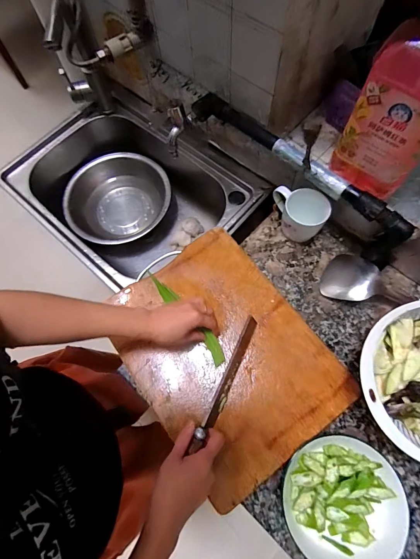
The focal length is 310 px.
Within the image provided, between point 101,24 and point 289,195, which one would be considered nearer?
point 289,195

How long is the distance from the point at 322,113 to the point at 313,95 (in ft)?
0.184

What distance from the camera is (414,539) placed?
442 millimetres

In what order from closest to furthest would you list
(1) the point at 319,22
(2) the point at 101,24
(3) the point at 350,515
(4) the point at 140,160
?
(1) the point at 319,22, (3) the point at 350,515, (2) the point at 101,24, (4) the point at 140,160

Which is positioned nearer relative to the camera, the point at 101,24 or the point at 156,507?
the point at 156,507

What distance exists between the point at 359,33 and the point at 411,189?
25.3 cm

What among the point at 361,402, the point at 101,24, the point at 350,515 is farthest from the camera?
the point at 101,24

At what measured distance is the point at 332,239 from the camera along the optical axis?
60.8 cm

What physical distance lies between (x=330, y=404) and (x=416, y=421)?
0.118 meters

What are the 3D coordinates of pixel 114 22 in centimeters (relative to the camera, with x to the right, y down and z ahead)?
(-19.5, -52.6, 62.7)

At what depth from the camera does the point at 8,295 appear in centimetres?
36.7

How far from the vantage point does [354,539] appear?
1.440 ft

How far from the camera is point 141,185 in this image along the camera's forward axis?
877 millimetres

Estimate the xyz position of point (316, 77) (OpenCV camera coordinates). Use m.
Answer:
(0.165, -0.313, 0.474)

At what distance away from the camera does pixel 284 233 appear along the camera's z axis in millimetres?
625

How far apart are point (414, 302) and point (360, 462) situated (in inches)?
10.02

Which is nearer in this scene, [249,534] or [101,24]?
[101,24]

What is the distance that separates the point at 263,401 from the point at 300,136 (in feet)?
1.524

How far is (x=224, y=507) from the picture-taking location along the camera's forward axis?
452 millimetres

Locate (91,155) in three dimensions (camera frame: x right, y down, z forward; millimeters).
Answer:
(-318, -333, 822)

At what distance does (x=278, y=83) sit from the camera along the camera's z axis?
1.542 feet

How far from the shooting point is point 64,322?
0.395 metres

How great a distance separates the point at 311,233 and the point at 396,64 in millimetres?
276
